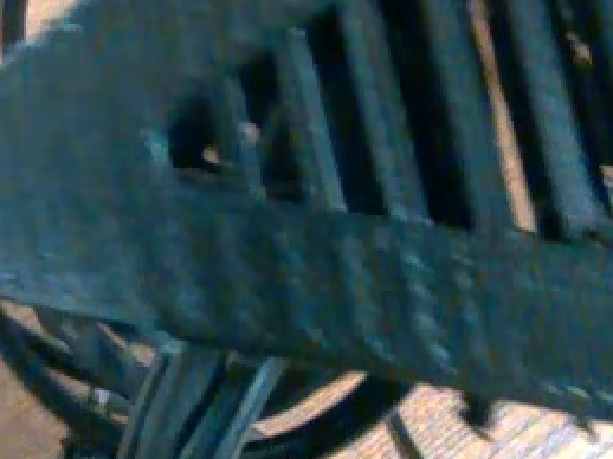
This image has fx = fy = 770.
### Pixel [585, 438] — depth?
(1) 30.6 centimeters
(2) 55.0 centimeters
1

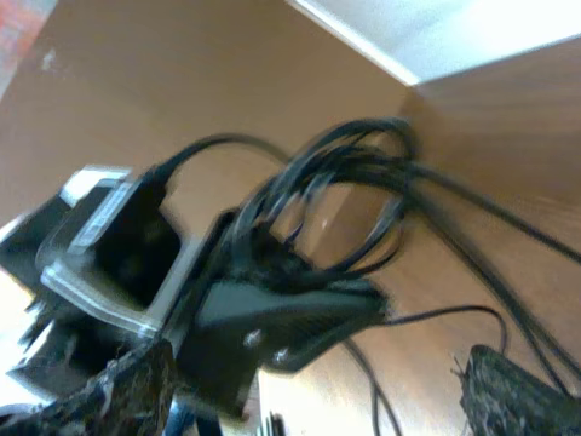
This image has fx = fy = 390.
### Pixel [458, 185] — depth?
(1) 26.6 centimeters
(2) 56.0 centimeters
2

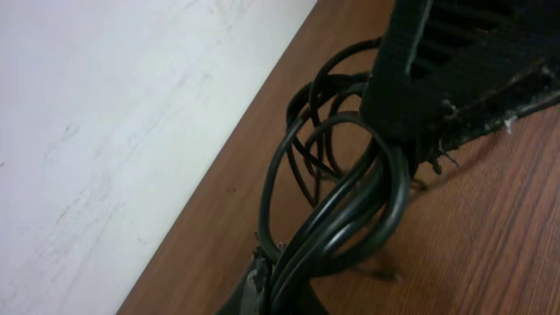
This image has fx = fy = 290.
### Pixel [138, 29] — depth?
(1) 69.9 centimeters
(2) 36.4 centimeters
2

